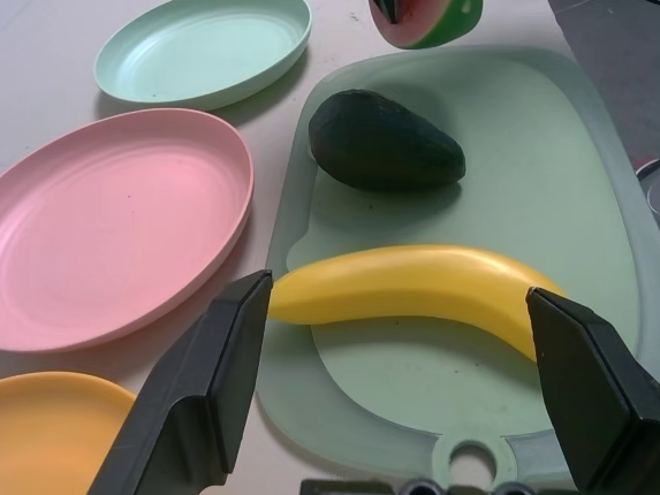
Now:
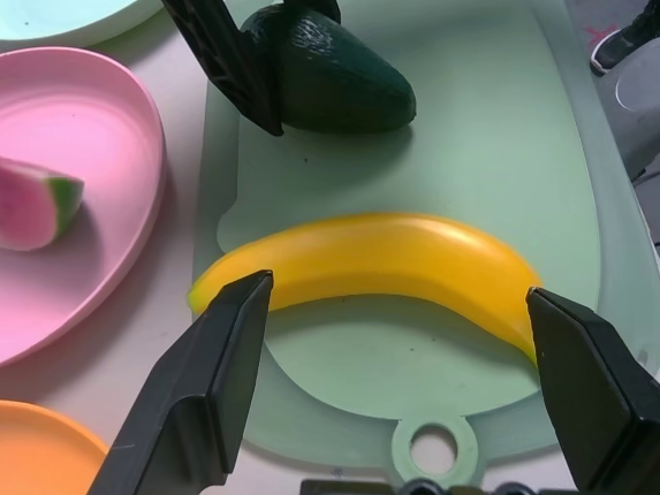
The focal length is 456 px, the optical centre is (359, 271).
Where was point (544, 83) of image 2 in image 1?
[586, 162]
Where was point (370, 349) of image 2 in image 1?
[417, 368]
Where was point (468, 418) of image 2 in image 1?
[508, 439]
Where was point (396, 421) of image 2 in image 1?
[437, 436]
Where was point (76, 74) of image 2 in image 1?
[188, 130]
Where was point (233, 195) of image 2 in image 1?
[304, 232]
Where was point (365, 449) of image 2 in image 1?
[406, 459]
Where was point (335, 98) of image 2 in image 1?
[404, 155]
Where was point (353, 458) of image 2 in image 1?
[393, 467]
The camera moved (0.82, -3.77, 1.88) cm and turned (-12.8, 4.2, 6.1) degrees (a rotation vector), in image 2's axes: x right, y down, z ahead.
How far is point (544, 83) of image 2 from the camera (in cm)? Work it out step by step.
Match in image 1: (586, 162)
Lens distortion: small
Corrected for the turn = (586, 162) rotated by (12.8, -4.2, -6.1) degrees = (545, 28)
Parallax in y = 28 - 83 = -55 px
Pixels from centre = 28 - 271 = -243 px
Depth = (focal length * move down - pixels from centre * move ahead) / parallax = (456 * (-3.77) - (-243) * 1.88) / (-55) = (-1719.12 - (-456.84)) / (-55) = -1262.28 / (-55) = 23.0 cm
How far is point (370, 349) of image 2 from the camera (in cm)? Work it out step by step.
Match in image 1: (417, 368)
Lens distortion: small
Corrected for the turn = (417, 368) rotated by (12.8, -4.2, -6.1) degrees = (387, 260)
Parallax in y = 260 - 349 = -89 px
Pixels from centre = 260 - 271 = -11 px
Depth = (focal length * move down - pixels from centre * move ahead) / parallax = (456 * (-3.77) - (-11) * 1.88) / (-89) = (-1719.12 - (-20.68)) / (-89) = -1698.44 / (-89) = 19.1 cm
